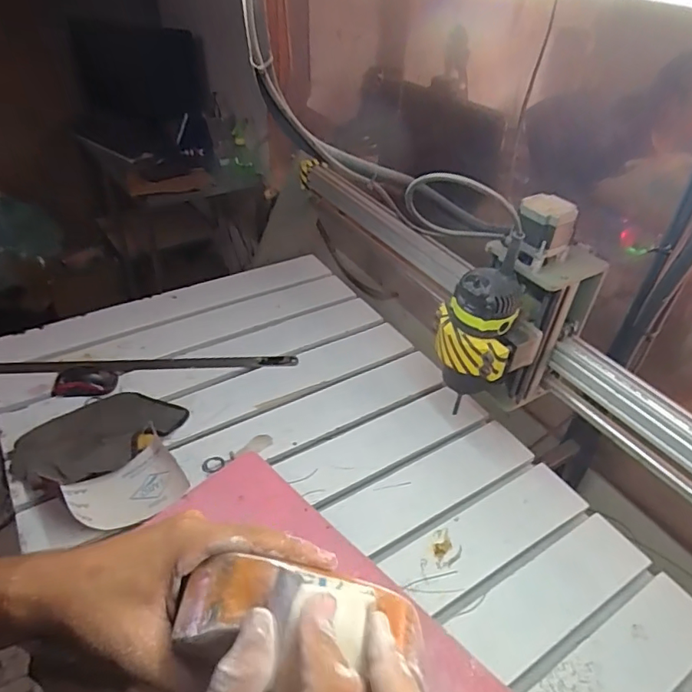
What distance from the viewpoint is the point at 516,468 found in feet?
2.63

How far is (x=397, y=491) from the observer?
75.7cm

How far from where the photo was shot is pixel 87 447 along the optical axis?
29.62 inches

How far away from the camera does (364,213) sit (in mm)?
1137

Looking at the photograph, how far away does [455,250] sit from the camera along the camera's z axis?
38.87 inches

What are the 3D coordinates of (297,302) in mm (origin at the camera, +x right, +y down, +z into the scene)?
(-102, -92, 1098)

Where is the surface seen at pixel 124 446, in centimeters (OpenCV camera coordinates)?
(-31.9, 14.5, 75.6)

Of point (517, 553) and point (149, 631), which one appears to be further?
point (517, 553)

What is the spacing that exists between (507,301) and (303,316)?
0.53 m

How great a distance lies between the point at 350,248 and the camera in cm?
125.1

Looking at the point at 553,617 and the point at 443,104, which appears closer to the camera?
the point at 553,617

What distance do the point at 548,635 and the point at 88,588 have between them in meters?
0.55

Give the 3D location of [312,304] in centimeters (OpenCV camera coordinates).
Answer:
(-7.0, -8.6, 109.3)

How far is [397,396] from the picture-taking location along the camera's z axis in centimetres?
90.1

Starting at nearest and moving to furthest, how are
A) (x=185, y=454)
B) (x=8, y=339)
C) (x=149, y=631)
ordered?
(x=149, y=631), (x=185, y=454), (x=8, y=339)

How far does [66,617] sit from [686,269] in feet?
2.39

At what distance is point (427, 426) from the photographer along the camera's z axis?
853mm

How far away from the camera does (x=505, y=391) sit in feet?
2.51

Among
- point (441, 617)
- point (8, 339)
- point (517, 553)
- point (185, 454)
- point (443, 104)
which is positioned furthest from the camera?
point (443, 104)

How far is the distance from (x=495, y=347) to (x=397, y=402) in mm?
295

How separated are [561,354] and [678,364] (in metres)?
0.43

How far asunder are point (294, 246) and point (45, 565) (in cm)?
107.7

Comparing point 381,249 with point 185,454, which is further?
point 381,249
